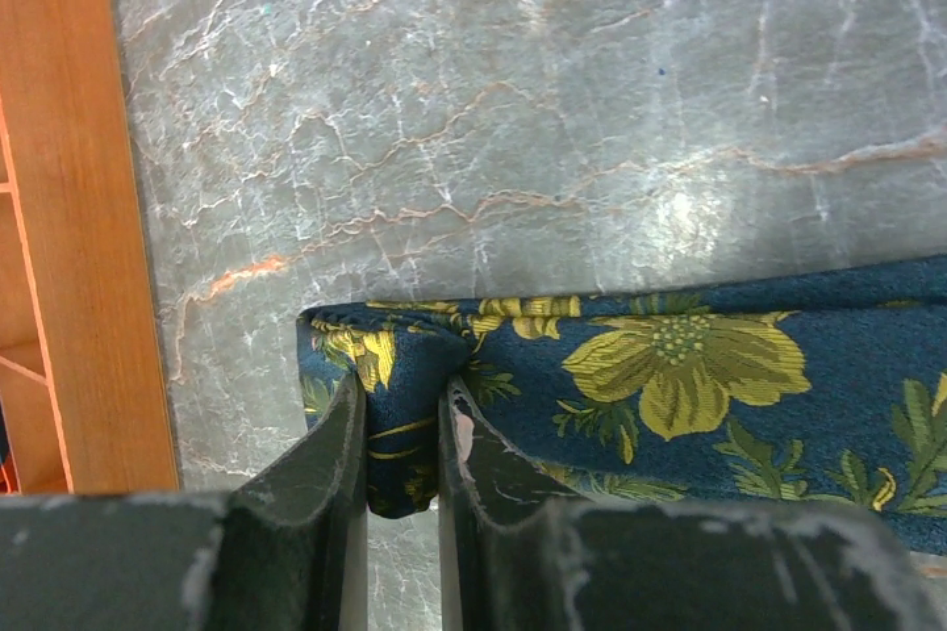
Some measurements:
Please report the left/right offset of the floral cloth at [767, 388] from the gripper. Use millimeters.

right 64 mm

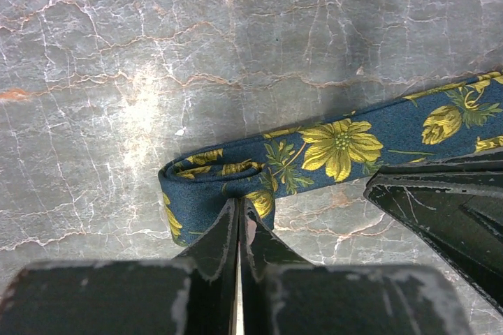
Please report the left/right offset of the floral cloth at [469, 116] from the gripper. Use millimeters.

right 128 mm

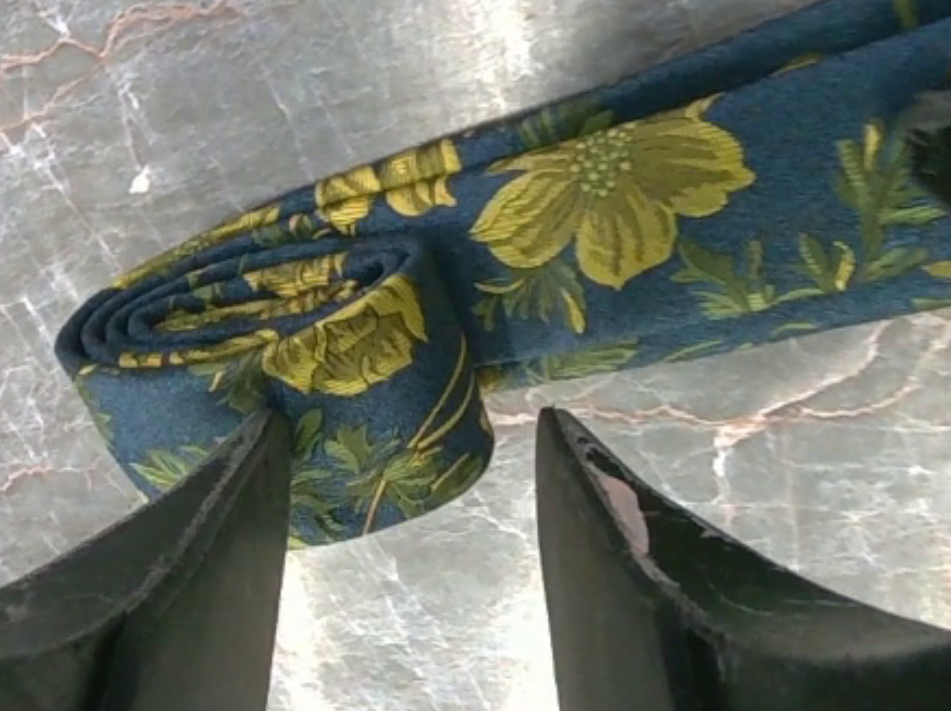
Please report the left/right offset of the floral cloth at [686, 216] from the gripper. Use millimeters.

right 42 mm

